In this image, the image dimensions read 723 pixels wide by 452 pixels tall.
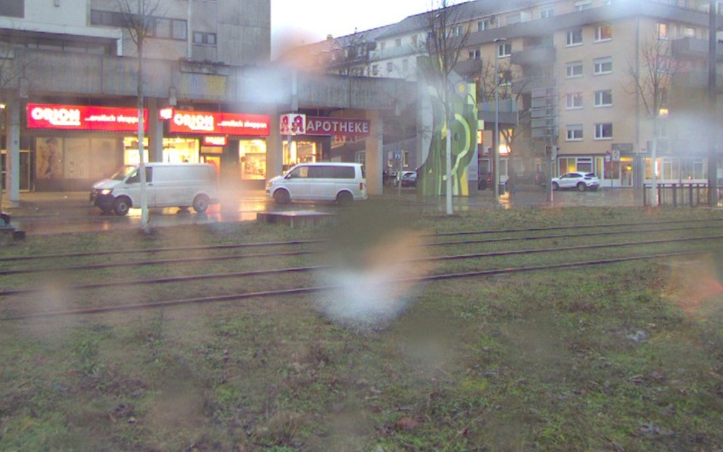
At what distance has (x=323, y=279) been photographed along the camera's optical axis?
8.95 m

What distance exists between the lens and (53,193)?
32971 millimetres

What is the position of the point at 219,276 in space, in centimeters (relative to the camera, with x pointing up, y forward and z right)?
(-59, 880, -171)

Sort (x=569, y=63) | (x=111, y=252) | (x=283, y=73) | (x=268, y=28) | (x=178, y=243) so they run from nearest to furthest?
1. (x=111, y=252)
2. (x=178, y=243)
3. (x=283, y=73)
4. (x=268, y=28)
5. (x=569, y=63)

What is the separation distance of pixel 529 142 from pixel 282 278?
65.9 meters

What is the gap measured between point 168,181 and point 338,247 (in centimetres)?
1796

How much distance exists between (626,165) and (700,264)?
199 ft

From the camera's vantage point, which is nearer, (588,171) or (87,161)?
(87,161)

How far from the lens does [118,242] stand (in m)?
12.3

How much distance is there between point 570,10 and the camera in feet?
225

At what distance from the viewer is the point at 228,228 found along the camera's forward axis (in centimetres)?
1583

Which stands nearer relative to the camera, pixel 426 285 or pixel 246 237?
pixel 426 285

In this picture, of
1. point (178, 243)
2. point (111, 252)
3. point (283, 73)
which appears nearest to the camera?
point (111, 252)

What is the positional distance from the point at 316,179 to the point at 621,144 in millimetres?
39826

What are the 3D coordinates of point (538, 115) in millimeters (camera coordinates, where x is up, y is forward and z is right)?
(6323, 45213, 10233)

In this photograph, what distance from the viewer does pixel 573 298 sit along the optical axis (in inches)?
316

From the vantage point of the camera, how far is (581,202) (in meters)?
27.5

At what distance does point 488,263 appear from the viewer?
10.8 meters

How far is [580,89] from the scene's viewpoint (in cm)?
6906

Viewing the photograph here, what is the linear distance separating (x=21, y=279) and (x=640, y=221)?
15.6 meters

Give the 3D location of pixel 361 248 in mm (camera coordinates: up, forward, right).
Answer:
(-344, 12197, -29)

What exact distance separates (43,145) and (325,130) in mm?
18948

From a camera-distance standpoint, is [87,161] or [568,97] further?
[568,97]
